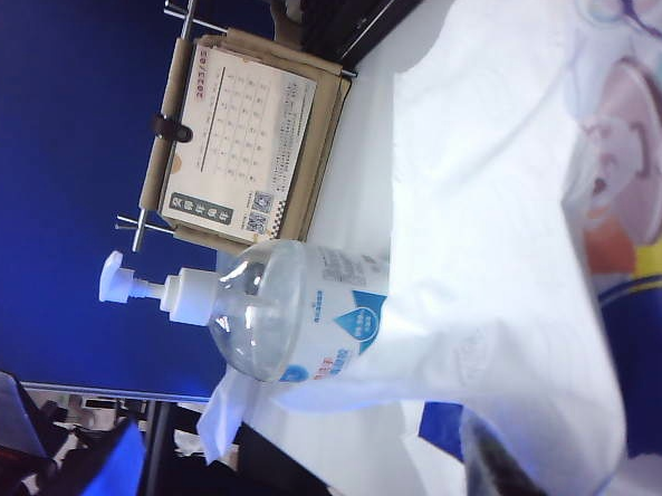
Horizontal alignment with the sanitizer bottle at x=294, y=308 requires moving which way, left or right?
That's left.
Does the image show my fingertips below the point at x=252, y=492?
No.
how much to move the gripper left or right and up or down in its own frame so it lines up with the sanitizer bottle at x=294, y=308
It's 2.4 centimeters left and 10.2 centimeters down.
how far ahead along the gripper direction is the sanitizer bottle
That'd be 15.0 centimeters.
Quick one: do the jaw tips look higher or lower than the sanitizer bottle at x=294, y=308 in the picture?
In the picture, the jaw tips appear lower than the sanitizer bottle at x=294, y=308.
